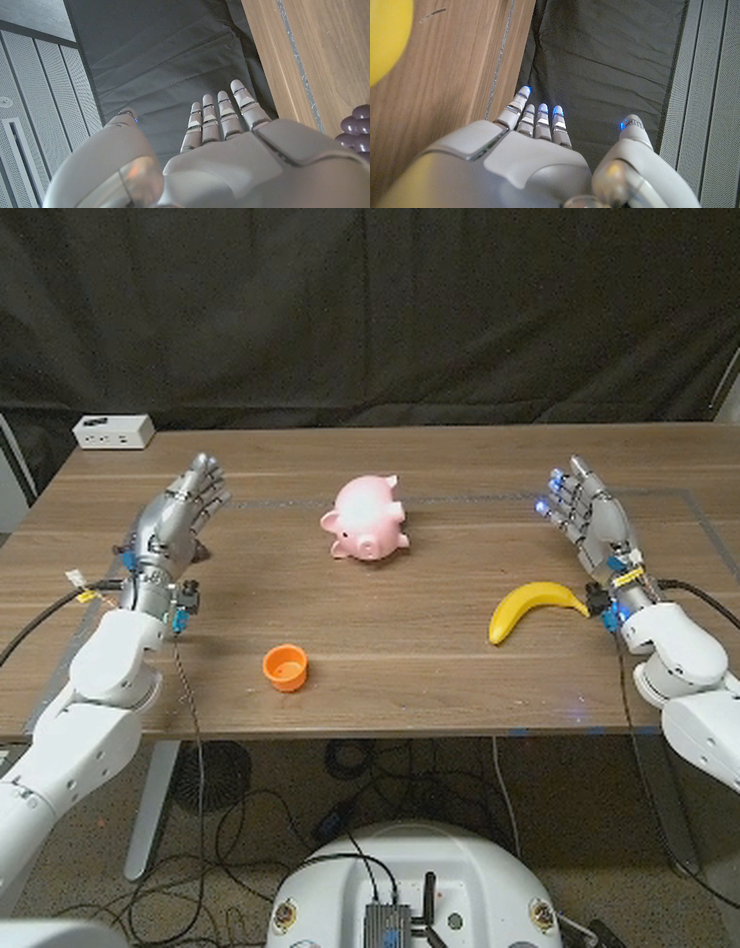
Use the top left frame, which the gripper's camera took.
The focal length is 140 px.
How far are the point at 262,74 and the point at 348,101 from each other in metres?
0.38

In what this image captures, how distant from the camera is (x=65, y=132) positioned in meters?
1.28

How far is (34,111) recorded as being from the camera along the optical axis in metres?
1.13

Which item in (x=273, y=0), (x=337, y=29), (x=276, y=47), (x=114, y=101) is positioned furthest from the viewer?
(x=114, y=101)

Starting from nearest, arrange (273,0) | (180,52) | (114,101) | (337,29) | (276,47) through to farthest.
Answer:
1. (337,29)
2. (273,0)
3. (276,47)
4. (180,52)
5. (114,101)

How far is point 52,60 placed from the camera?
4.441 feet

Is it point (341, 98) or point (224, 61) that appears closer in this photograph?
point (341, 98)

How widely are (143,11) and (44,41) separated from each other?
50.59 inches

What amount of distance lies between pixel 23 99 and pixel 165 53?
4.028 ft

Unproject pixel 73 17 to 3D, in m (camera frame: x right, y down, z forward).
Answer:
(-0.609, -0.431, 0.807)

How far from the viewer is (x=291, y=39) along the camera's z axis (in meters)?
0.28

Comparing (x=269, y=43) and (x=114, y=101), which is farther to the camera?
(x=114, y=101)

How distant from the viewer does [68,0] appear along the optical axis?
0.81 meters

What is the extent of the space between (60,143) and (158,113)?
1.08 meters

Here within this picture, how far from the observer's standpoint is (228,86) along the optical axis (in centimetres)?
57.7

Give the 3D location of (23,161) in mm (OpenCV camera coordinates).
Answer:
(-1109, 367, 991)

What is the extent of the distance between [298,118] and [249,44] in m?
0.31

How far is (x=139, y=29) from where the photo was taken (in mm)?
687

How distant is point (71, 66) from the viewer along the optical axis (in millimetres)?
1464

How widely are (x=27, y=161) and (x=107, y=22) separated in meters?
1.06

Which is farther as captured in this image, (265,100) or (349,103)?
(265,100)

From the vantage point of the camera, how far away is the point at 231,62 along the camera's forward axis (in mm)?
571

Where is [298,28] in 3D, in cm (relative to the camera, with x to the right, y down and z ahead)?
(19.6, -12.0, 25.0)
